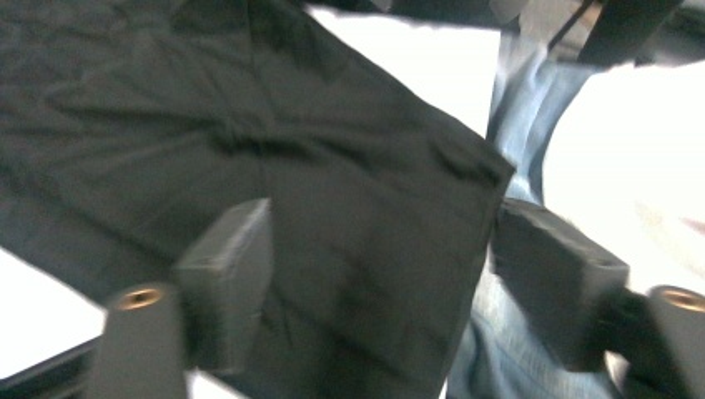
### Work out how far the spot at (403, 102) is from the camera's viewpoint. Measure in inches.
approx. 8.5 inches

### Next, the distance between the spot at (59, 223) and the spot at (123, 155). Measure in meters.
approx. 0.041 meters

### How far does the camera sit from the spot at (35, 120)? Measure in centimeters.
approx. 17.7 centimeters

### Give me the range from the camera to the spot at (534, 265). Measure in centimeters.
approx. 8.0 centimeters

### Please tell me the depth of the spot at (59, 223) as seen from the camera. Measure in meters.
approx. 0.154 meters

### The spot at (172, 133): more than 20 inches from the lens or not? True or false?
false

